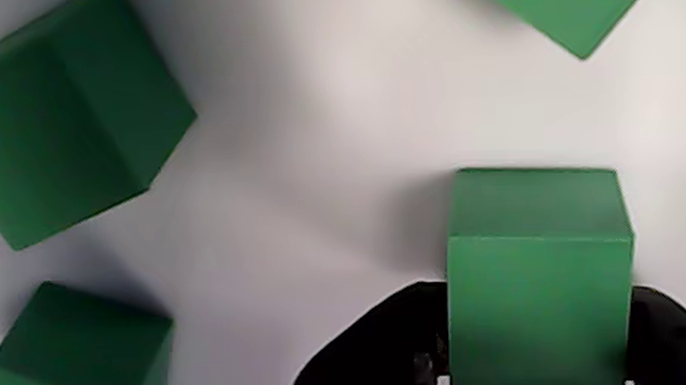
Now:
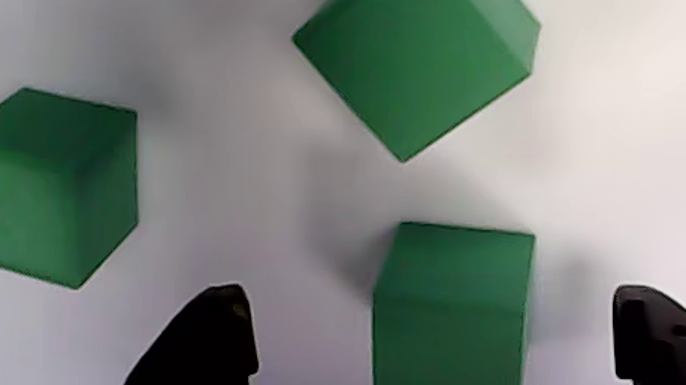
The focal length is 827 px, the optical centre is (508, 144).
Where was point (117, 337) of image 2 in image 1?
out of view
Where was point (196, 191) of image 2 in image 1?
out of view
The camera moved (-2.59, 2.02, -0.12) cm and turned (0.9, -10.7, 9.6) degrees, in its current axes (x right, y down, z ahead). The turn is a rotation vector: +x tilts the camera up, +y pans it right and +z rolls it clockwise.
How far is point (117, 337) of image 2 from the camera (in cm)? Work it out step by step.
Same point in image 1: out of view, so can't triangulate
Estimated depth ≈ 13.4 cm
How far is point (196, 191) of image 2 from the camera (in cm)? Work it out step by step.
Same point in image 1: out of view, so can't triangulate
Estimated depth ≈ 12.0 cm
